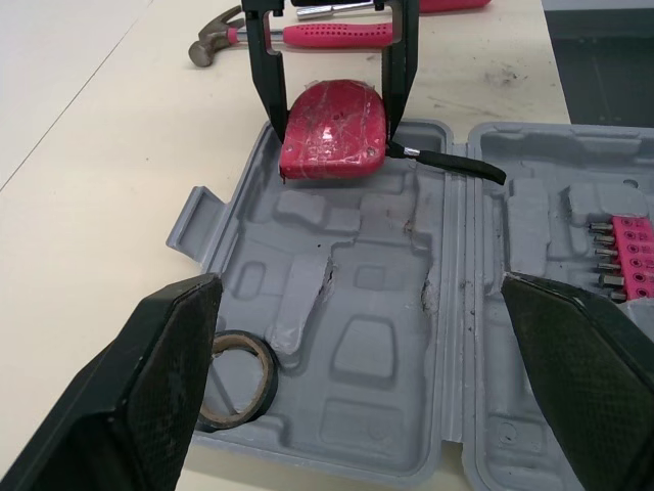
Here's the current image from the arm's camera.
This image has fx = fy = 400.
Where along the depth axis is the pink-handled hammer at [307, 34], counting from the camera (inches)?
Maybe 13.5 inches.
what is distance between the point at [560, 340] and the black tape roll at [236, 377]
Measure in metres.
Looks like 0.141 metres.
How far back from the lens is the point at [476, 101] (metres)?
About 0.283 metres from the camera.
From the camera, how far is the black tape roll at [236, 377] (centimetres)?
18.1 centimetres.
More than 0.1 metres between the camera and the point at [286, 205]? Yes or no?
yes
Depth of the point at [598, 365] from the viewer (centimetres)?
I'd estimate 6.6 centimetres.
